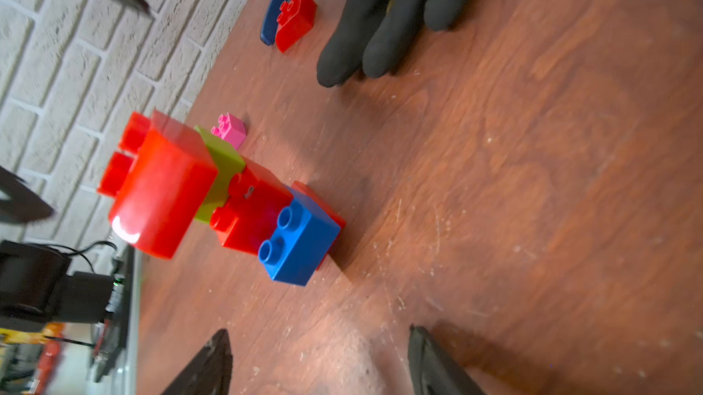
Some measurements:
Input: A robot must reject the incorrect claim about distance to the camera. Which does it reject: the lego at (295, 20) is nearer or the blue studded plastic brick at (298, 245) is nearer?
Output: The lego is nearer
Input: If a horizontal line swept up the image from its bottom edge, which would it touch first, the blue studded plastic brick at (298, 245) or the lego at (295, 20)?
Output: The blue studded plastic brick
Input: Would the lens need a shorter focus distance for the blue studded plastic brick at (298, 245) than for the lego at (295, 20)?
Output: Yes
